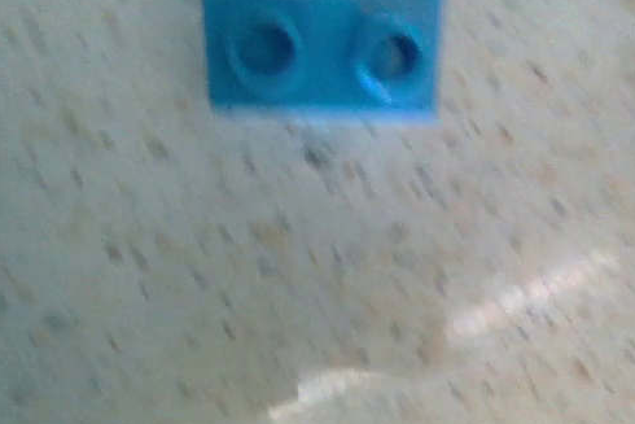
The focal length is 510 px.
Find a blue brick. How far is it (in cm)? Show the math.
Pixel: (322, 39)
Edges: (205, 47), (439, 47)
Apparent size = 439 − 205 = 234 px
Actual size ≈ 3.3 cm
Depth = focal length × actual size / apparent size = 510 × 3.3 / 234 = 7.2 cm
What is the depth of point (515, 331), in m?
0.11
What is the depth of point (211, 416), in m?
0.10
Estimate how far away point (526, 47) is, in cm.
9.0
